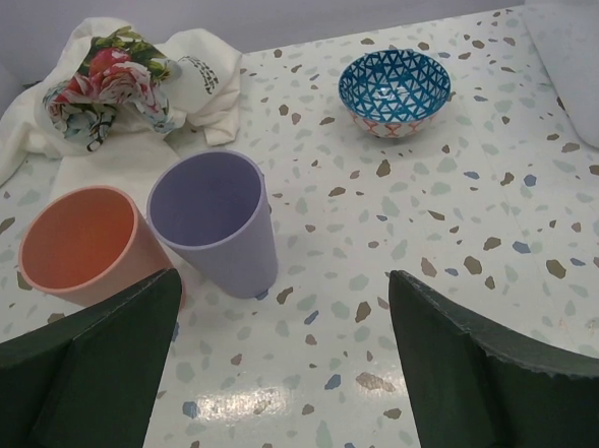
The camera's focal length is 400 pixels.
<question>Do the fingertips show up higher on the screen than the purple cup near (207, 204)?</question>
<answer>No.</answer>
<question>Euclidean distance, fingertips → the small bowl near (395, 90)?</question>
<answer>The small bowl is 384 millimetres away.</answer>
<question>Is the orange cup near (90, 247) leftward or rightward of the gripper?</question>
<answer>Left, as far as I can tell.</answer>
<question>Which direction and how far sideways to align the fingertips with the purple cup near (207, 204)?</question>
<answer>It comes to 74 millimetres left.</answer>
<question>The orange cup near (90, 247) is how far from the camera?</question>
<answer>Roughly 331 millimetres.</answer>
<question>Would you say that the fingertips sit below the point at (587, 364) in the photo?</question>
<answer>No.</answer>
